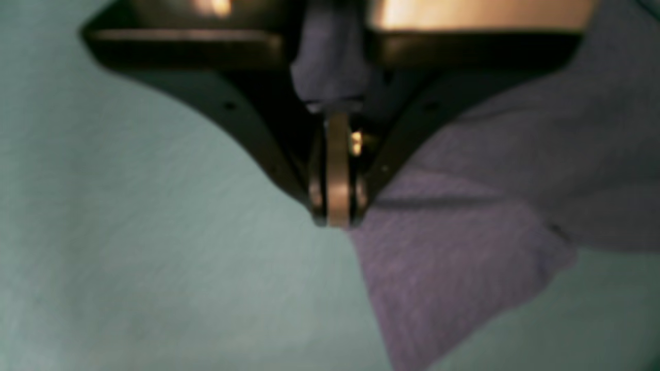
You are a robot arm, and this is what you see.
<question>The spot at (311, 302) vs the T-shirt @ (464, 257), which is nearer the lens?</question>
<answer>The spot at (311, 302), I think.</answer>
<question>How far is the spot at (34, 266) from where the picture was taken, in inches?</question>
<answer>The spot at (34, 266) sits about 5.8 inches away.</answer>
<question>Let me check the distance from the T-shirt @ (464, 257) to the spot at (355, 317). (Unit: inches)</question>
<answer>That's roughly 4.1 inches.</answer>
<question>Which is the more faraway one, the spot at (355, 317) or the spot at (627, 304)?</question>
<answer>The spot at (627, 304) is deeper.</answer>
<question>Of the spot at (59, 18) and the spot at (454, 265), which sits deeper in the scene?</question>
<answer>Probably the spot at (454, 265).</answer>
